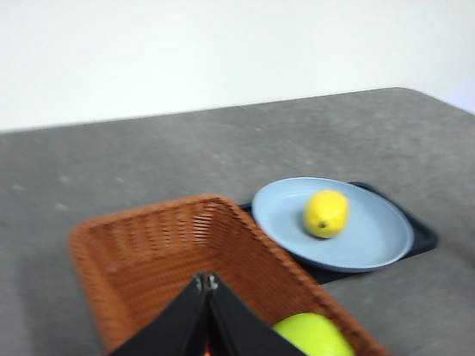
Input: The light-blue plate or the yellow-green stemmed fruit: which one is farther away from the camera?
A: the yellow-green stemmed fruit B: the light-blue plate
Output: B: the light-blue plate
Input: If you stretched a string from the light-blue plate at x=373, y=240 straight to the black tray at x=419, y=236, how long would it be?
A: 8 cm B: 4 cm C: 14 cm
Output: A: 8 cm
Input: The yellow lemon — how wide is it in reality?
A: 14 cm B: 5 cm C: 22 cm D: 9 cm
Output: B: 5 cm
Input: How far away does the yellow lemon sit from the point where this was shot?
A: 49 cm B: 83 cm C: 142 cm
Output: A: 49 cm
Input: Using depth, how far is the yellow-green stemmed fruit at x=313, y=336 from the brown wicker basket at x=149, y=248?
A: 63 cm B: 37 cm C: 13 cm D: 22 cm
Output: D: 22 cm
